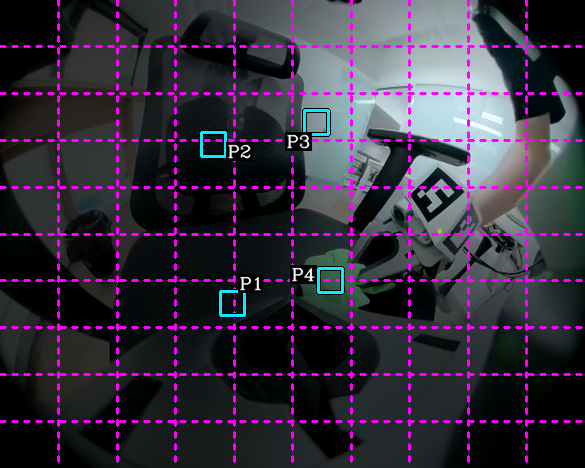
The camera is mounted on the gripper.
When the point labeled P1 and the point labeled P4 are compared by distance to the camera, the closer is the point labeled P1.
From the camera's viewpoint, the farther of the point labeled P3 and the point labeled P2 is the point labeled P3.
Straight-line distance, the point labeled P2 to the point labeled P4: 34.9 cm.
